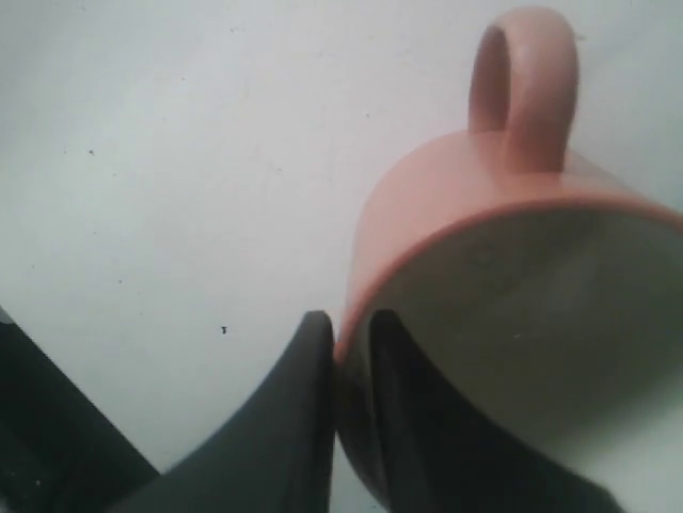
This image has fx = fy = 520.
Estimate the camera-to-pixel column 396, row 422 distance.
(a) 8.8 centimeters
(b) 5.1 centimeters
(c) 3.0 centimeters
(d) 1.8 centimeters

(a)

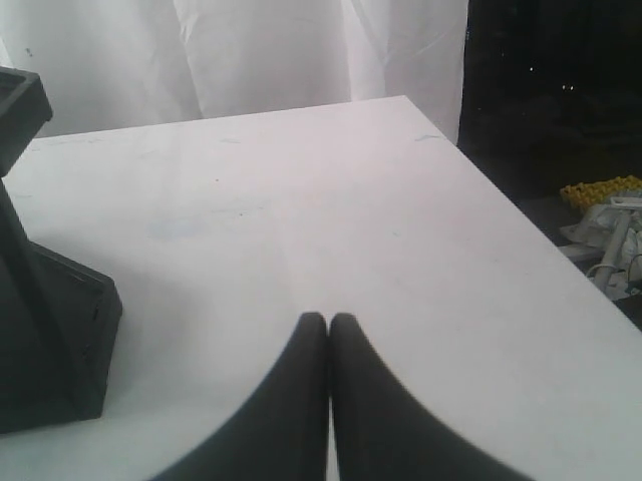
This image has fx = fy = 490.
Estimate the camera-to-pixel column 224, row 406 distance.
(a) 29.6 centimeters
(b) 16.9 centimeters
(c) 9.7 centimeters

(a)

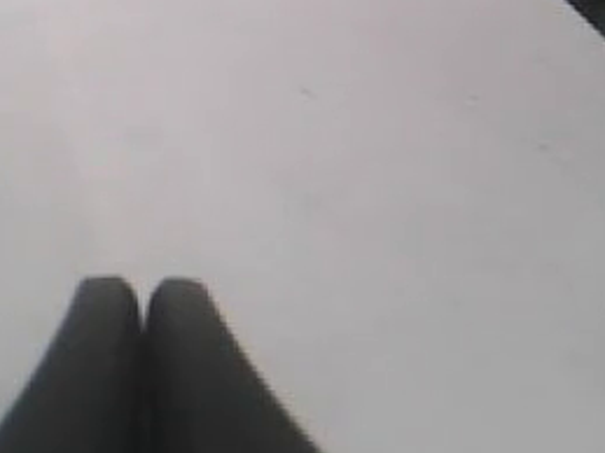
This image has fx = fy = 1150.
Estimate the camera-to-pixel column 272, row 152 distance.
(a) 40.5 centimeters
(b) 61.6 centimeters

(a)

